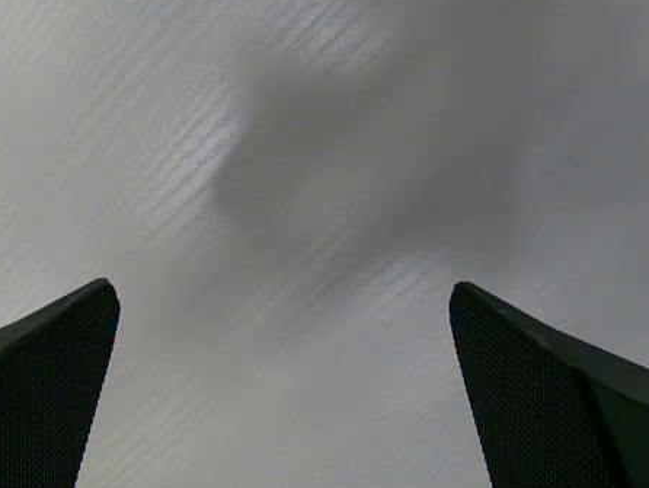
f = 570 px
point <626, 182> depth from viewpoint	16.7 centimetres.
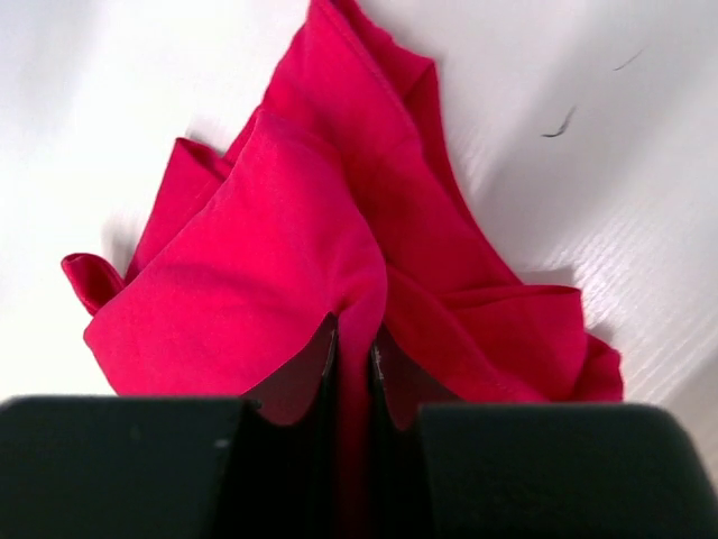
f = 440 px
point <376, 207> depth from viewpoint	18.9 centimetres.
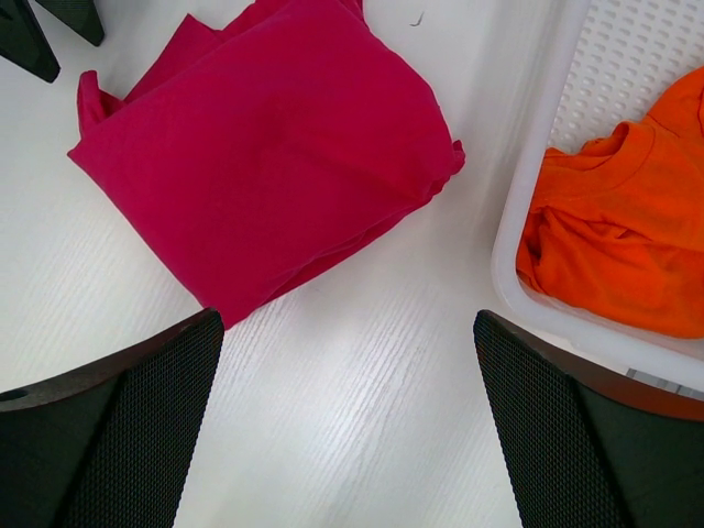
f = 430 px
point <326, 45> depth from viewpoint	30.1 centimetres.
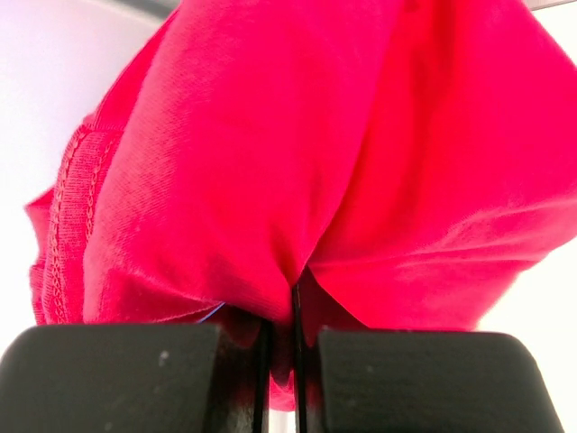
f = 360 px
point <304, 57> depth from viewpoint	10.4 centimetres.
